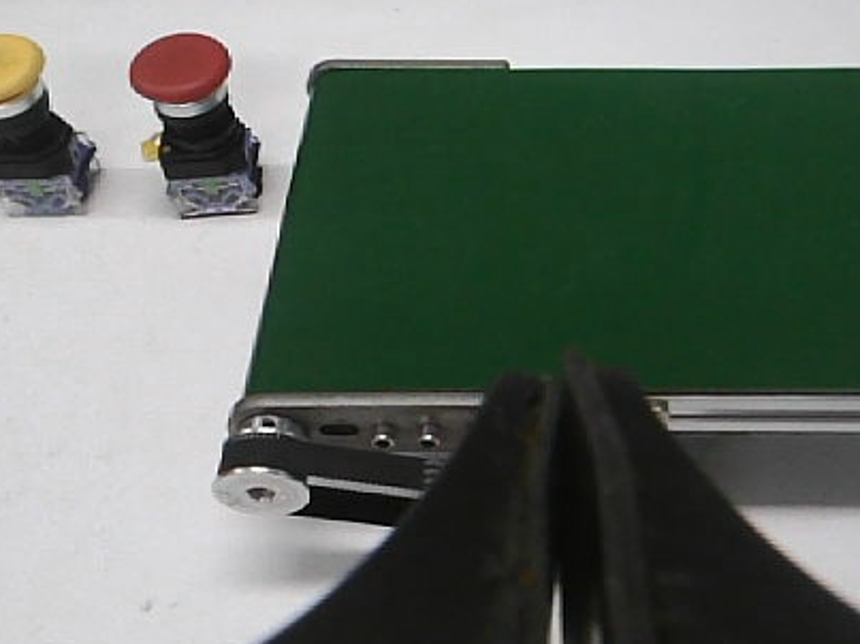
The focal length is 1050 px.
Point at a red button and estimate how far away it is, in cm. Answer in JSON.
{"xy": [180, 67], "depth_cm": 41.1}
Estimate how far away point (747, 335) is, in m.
0.334
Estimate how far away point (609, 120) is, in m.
0.401
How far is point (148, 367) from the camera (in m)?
0.406
